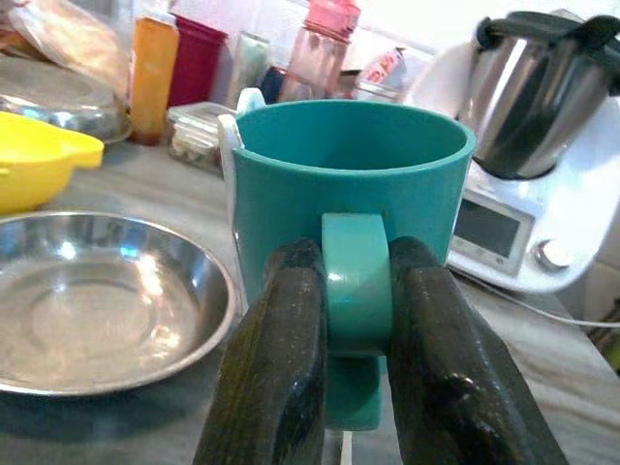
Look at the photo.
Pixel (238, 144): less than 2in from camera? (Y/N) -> N
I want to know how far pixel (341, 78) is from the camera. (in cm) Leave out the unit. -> 65.0
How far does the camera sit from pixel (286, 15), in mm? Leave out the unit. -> 747
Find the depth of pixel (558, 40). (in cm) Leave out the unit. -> 43.8
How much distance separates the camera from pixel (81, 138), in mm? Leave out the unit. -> 346
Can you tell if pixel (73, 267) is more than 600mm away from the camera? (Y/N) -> N
